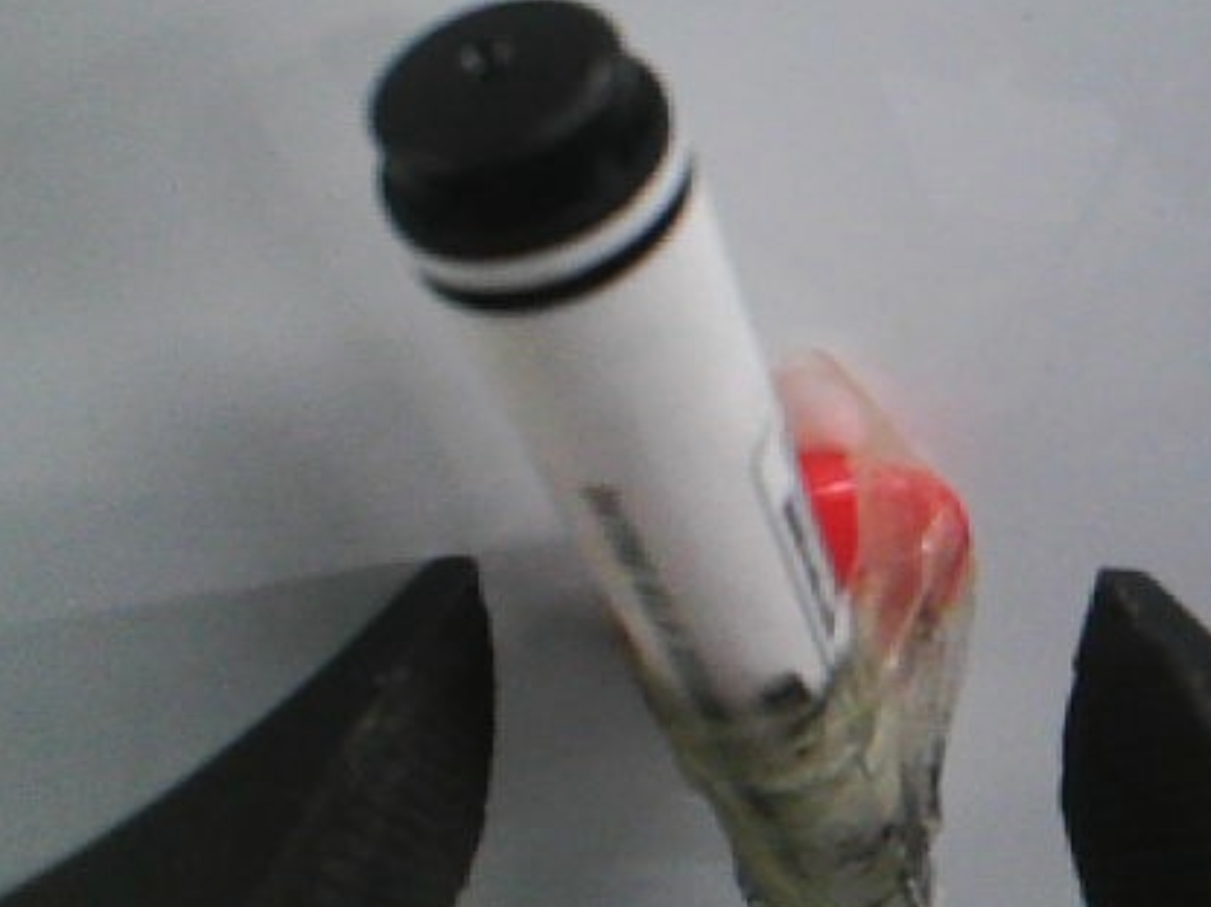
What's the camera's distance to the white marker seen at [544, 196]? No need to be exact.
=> 7 cm
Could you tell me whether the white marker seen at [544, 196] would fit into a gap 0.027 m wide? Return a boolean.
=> True
